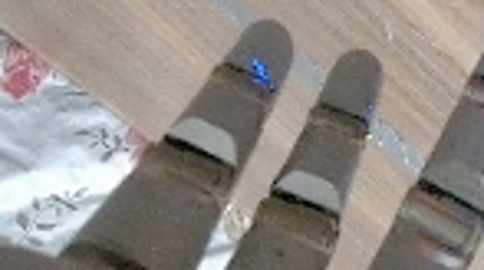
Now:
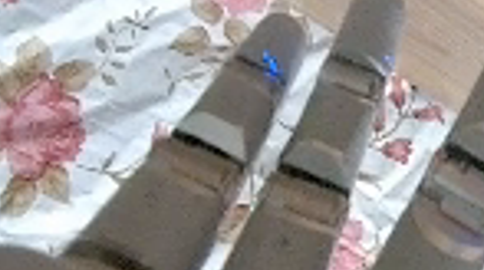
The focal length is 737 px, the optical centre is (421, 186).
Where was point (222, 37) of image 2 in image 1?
hidden
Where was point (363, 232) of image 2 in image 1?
out of view
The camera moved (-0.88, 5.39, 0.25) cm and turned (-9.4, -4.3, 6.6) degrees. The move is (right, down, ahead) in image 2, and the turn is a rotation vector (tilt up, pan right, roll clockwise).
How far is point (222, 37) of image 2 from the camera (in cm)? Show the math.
In image 1: hidden, so can't triangulate
Depth ≈ 50.0 cm
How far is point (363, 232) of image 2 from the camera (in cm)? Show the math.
In image 1: out of view, so can't triangulate
Depth ≈ 53.4 cm
